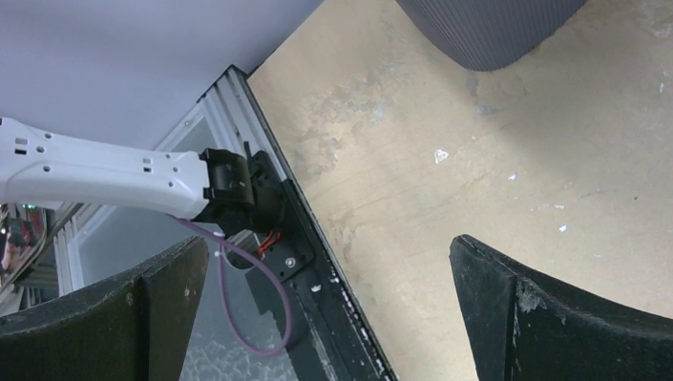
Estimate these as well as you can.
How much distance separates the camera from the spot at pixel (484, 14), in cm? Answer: 38.0 cm
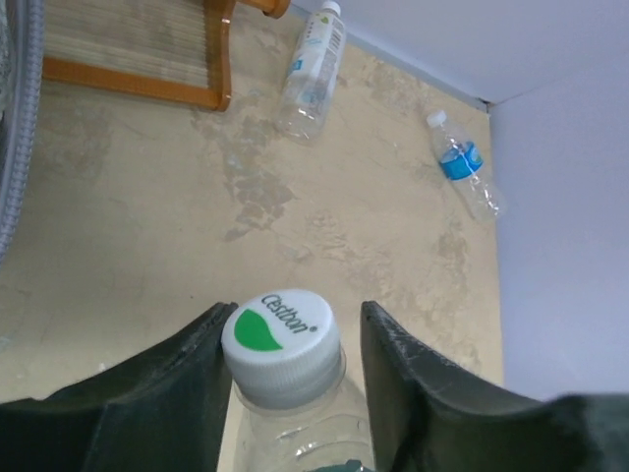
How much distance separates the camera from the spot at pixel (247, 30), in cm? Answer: 55.5 cm
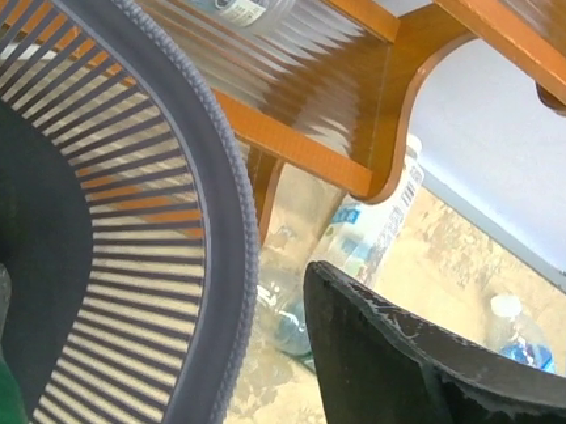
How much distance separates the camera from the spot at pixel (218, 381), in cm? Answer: 16.3 cm
